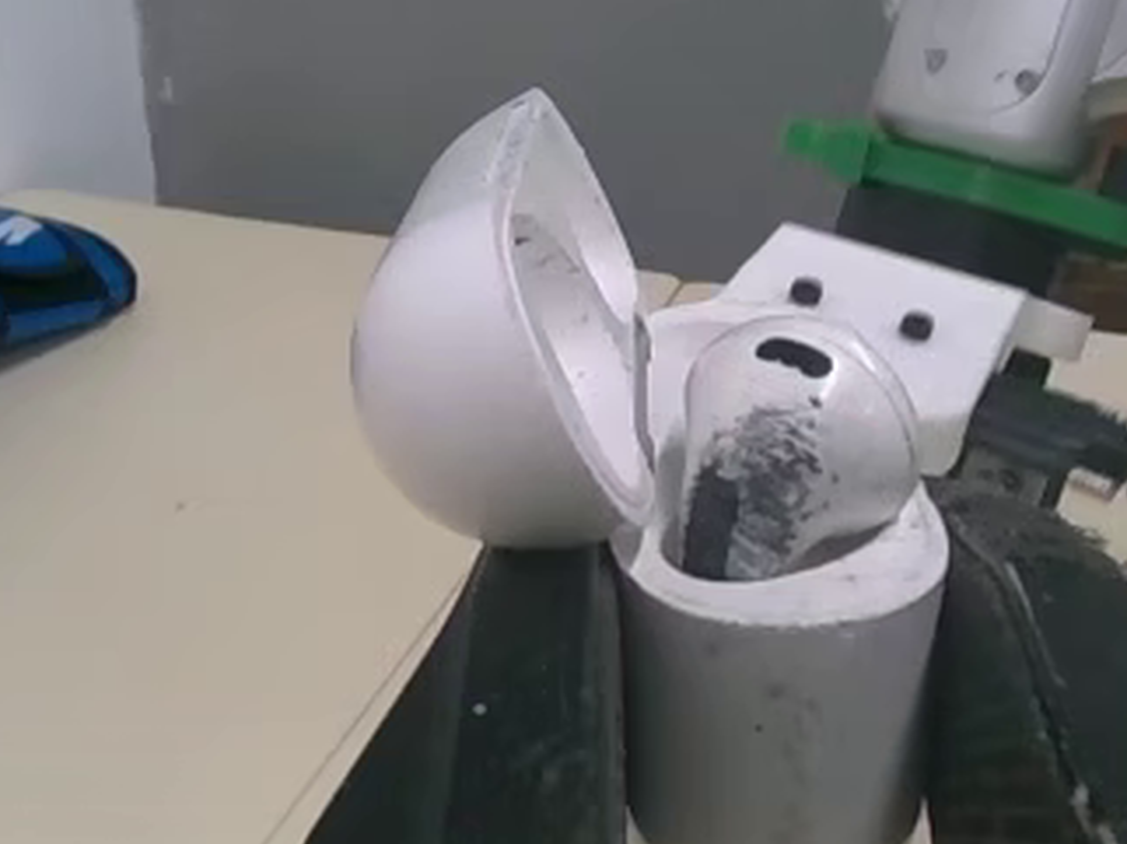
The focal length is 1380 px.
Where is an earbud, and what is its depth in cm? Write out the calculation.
Pixel: (799, 414)
Endpoints: (682, 455), (913, 437)
Size in the image = sqrt((913 - 682)^2 + (455 - 437)^2) = 232 px
Real size ≈ 1.4 cm
Depth = focal length * real size / size in the image = 1380 * 1.4 / 232 = 8.3 cm
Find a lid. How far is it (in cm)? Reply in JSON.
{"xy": [502, 334], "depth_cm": 7.3}
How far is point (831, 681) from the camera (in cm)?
7.6
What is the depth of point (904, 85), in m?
0.26
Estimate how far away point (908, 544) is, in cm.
8.0
